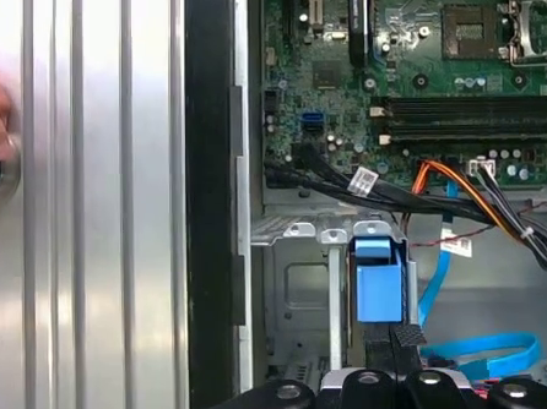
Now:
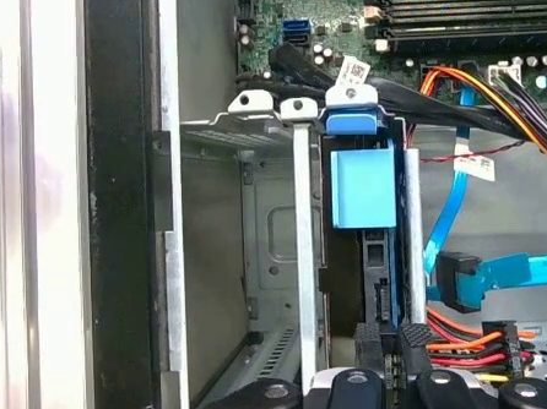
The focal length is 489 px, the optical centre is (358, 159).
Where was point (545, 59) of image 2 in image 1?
[515, 152]
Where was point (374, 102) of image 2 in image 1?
[388, 232]
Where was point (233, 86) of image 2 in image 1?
[262, 170]
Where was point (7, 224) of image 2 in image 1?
[59, 271]
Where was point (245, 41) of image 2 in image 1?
[271, 129]
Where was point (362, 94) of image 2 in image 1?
[379, 227]
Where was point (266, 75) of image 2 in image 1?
[288, 158]
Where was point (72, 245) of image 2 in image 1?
[115, 290]
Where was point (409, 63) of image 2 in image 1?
[405, 152]
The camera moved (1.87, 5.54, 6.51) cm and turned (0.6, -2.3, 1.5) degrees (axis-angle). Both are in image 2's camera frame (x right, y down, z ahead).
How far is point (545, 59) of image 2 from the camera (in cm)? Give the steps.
Same point in image 1: (515, 152)
Lens distortion: small
With the camera's turn undone = (515, 152) rotated by (-0.6, 2.3, -1.5) degrees = (537, 153)
Shift in y = 153 - 59 = 94 px
Pixels from centre = 153 - 159 = -6 px
Depth = (focal length × move down - pixels from centre × move ahead) / shift = (489 × 5.54 - (-6) × 6.51) / 94 = (2709.06 - (-39.06)) / 94 = 2748.12 / 94 = 29.2 cm
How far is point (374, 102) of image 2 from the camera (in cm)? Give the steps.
Same point in image 1: (388, 232)
Lens distortion: small
With the camera's turn undone = (388, 232) rotated by (-0.6, 2.3, -1.5) degrees = (410, 236)
Shift in y = 236 - 102 = 134 px
Pixels from centre = 236 - 159 = 77 px
Depth = (focal length × move down - pixels from centre × move ahead) / shift = (489 × 5.54 - 77 × 6.51) / 134 = (2709.06 - 501.27) / 134 = 2207.79 / 134 = 16.5 cm
